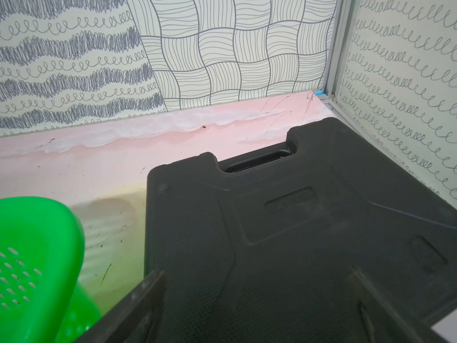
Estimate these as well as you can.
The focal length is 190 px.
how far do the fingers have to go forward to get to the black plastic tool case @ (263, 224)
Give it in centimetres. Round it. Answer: 5
